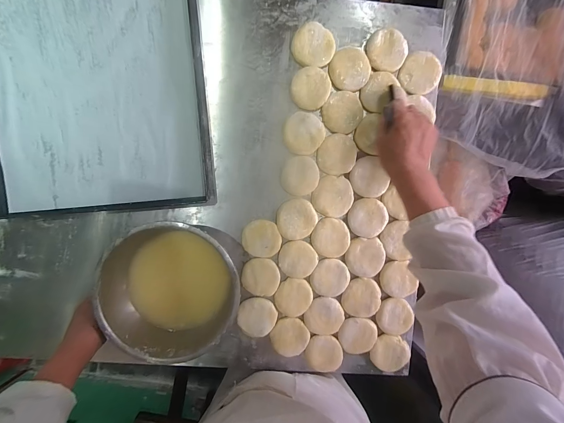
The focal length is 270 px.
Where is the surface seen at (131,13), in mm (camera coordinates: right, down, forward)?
(-299, -393, 534)

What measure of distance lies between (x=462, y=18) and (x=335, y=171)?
43.6 centimetres

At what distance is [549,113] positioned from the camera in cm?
60.1

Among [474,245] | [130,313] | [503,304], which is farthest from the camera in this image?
[130,313]

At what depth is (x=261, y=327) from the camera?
22.50 inches

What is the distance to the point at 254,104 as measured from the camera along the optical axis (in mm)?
562

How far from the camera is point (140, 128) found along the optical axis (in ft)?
1.78

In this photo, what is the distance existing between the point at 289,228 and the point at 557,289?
26.33 inches

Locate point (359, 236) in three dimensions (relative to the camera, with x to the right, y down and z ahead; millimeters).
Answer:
(165, 54, 574)

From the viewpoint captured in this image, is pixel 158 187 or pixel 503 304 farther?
pixel 158 187

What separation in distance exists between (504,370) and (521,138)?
0.57m

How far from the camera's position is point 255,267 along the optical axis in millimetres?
563

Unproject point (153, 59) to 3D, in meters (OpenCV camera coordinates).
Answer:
(-0.258, -0.305, 0.539)

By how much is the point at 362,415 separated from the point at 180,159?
624 millimetres

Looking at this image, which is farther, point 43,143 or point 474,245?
point 43,143

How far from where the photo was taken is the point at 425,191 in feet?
1.25

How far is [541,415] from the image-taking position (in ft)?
0.68

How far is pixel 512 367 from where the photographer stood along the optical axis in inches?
10.01

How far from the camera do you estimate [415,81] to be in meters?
0.57

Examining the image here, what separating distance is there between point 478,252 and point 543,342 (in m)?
0.10

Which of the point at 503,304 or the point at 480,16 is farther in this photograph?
the point at 480,16

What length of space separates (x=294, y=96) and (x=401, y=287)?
46.2cm

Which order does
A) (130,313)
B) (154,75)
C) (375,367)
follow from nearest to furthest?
(130,313) < (154,75) < (375,367)
